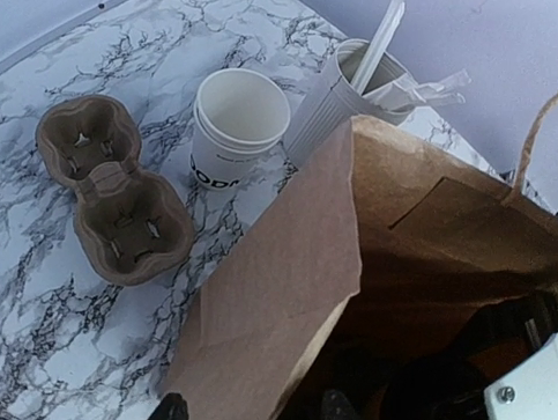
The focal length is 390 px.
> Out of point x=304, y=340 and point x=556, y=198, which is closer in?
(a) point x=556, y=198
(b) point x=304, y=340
(b)
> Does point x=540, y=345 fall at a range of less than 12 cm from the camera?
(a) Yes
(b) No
(b)
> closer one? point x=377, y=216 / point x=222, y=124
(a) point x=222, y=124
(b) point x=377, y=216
(b)
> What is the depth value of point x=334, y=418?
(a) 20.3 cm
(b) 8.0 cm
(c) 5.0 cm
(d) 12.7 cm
(b)
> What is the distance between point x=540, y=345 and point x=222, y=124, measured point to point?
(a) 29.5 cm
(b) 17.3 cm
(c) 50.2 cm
(a)
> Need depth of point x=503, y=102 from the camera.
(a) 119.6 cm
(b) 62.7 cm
(b)
